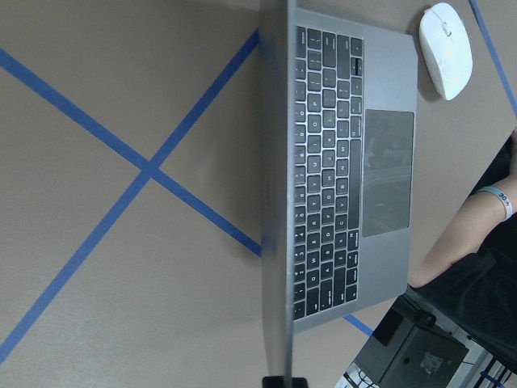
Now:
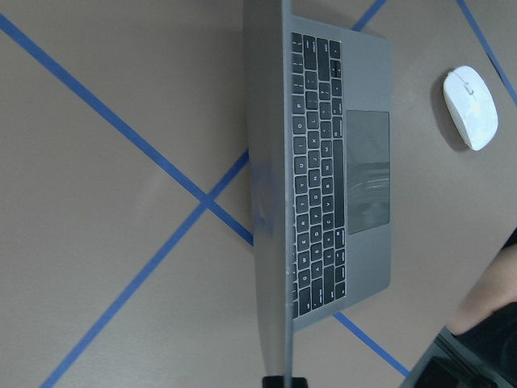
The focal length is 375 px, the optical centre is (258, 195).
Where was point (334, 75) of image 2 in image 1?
moved
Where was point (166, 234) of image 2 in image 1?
[102, 212]
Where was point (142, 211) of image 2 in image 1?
[67, 186]
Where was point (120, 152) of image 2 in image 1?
[29, 110]
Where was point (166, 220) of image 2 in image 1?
[101, 195]
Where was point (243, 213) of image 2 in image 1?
[197, 181]
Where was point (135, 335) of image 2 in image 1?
[73, 332]
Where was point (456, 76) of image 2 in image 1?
[434, 14]
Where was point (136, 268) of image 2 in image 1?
[66, 256]
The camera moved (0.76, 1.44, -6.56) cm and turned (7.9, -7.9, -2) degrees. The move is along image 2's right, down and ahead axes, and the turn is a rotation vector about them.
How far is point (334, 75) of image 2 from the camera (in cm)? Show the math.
In image 1: it moved, so can't triangulate
Depth by eye ≈ 38.9 cm
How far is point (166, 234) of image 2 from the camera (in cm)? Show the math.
In image 1: (102, 212)
Lens distortion: small
With the camera's turn undone = (102, 212) rotated by (-7.9, 7.9, 2) degrees = (157, 258)
Disparity in y = 258 - 234 = 24 px
Pixels from centre = 258 - 195 = 63 px
Depth = (focal length · move down - pixels from centre · move ahead) / disparity = (375 · 1.44 - 63 · (-6.56)) / 24 = (540 - (-413.28)) / 24 = 953.28 / 24 = 39.7 cm
